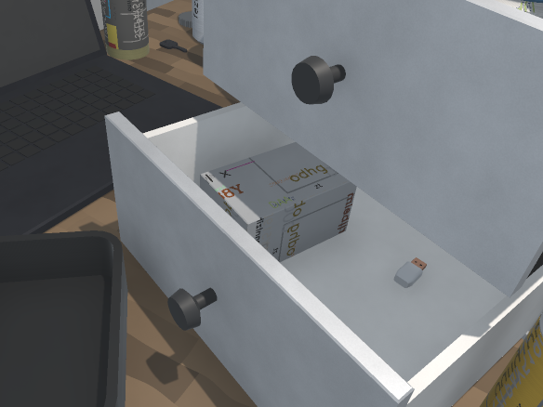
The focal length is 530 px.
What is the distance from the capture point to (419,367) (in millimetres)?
404

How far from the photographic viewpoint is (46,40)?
0.673 meters

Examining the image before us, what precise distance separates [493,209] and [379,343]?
189 mm

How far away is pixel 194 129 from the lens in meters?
0.449

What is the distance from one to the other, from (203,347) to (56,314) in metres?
0.120

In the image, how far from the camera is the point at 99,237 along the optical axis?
0.426 metres

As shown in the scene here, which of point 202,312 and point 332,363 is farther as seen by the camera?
point 202,312

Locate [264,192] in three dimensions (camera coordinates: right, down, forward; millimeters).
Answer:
(-6, -9, 443)

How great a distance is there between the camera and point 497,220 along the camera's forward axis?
10.42 inches

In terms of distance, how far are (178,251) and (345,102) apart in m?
0.159

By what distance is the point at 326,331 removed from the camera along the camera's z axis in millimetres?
264

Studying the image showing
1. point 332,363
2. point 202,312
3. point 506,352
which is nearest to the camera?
point 332,363

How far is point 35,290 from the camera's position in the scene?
1.433ft

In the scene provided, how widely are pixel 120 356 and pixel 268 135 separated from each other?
0.253 metres

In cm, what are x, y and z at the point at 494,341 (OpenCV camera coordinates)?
(14.6, 9.0, 34.4)

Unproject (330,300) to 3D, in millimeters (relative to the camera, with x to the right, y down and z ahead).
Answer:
(50, 82, 447)

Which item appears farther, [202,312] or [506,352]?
[506,352]

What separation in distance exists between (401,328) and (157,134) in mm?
254

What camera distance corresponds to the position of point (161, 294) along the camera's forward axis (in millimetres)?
449

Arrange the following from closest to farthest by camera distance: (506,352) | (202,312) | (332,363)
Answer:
(332,363), (202,312), (506,352)

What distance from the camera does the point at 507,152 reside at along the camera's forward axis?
0.247 metres

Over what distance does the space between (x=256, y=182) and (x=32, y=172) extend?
244 millimetres
